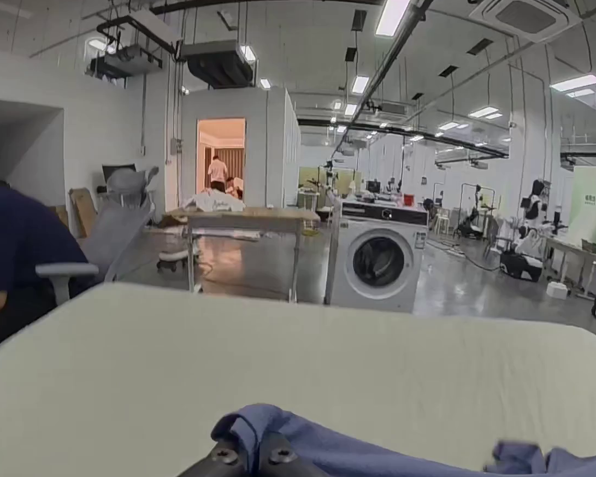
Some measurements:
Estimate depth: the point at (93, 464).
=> About 0.27 m
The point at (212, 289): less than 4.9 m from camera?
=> Yes
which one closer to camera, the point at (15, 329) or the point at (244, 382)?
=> The point at (244, 382)
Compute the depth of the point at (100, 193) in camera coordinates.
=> About 5.13 m
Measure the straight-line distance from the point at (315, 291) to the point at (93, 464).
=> About 2.58 m
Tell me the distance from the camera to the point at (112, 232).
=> About 1.28 m
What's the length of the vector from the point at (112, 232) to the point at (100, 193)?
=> About 4.89 m
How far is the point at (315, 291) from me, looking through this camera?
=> About 2.81 m
